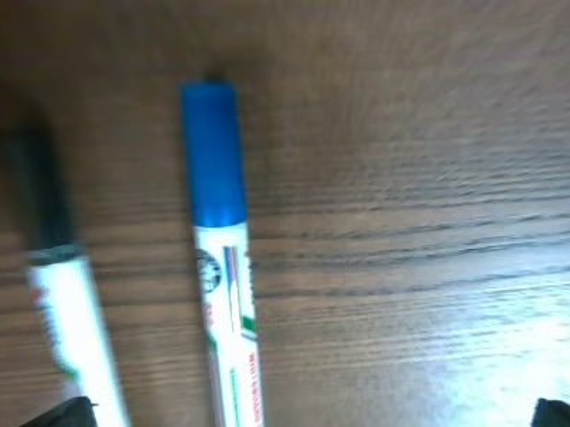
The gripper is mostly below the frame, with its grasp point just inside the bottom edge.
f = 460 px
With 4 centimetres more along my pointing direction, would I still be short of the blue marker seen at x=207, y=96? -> Yes.
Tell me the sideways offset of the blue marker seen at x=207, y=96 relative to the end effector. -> 30 millimetres to the left or so.
